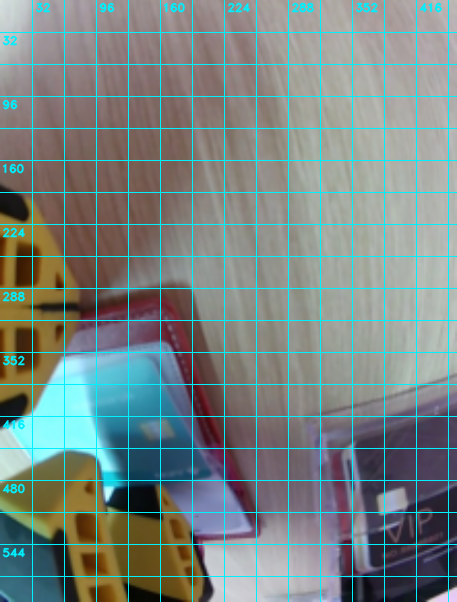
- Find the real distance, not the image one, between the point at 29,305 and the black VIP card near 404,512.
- 135 mm
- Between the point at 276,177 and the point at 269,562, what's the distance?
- 265 mm
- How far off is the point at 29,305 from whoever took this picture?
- 63 mm
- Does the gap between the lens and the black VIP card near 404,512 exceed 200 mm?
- No
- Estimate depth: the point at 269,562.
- 184 mm
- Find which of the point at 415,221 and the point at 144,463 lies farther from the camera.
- The point at 144,463
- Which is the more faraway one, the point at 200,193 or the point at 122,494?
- The point at 122,494
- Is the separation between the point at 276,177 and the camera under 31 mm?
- No
